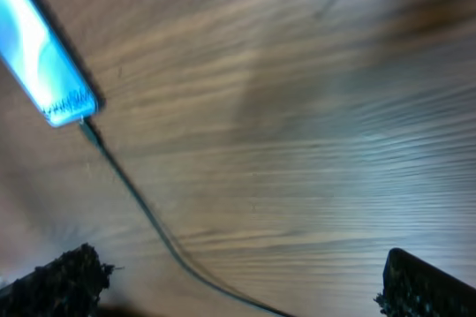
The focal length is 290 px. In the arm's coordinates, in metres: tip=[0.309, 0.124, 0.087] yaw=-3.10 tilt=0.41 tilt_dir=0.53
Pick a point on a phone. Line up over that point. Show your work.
Phone: pixel (11, 20)
Spot straight below the gripper: (305, 129)
Offset right in the picture ≈ -0.211 m
Offset up in the picture ≈ 0.046 m
Picture right, in the arm's axes = (cos(yaw), sin(yaw)) = (cos(-3.10), sin(-3.10)) = (-0.999, -0.042)
Picture up, in the arm's axes = (-sin(yaw), cos(yaw)) = (0.042, -0.999)
Move = offset right · picture right + offset up · picture up = -0.211 · (-0.999, -0.042) + 0.046 · (0.042, -0.999) = (0.213, -0.037) m
Goal = tip + move = (0.309, 0.124) + (0.213, -0.037) = (0.522, 0.087) m
Distance to move = √(0.213² + (-0.037)²) = 0.216 m
Lined up to begin with (within 0.02 m)? 0.216 ≥ 0.02, so no
